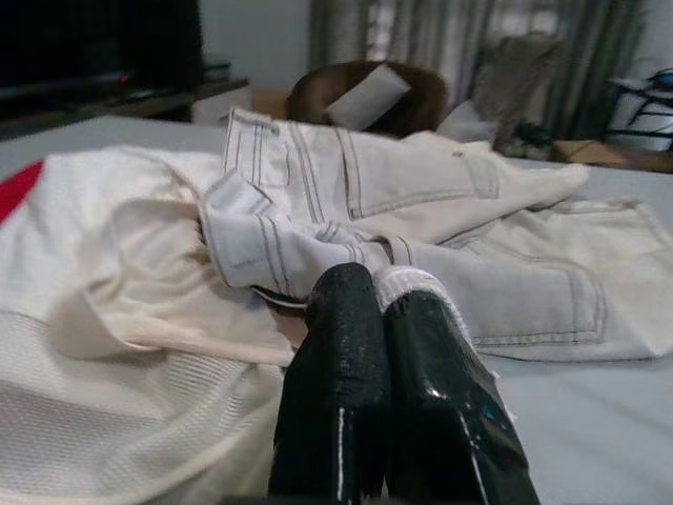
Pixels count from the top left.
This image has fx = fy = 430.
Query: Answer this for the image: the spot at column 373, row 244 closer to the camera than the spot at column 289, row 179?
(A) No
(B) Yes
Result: B
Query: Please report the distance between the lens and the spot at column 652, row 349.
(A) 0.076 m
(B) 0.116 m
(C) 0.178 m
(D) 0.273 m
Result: D
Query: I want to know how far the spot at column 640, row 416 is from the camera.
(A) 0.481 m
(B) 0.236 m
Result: B
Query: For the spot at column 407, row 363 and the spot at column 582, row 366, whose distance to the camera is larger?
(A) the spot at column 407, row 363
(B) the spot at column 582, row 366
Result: B
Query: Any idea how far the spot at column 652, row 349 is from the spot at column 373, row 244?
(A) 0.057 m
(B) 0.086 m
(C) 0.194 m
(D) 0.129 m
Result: C
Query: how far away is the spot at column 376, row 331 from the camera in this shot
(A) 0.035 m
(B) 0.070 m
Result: B
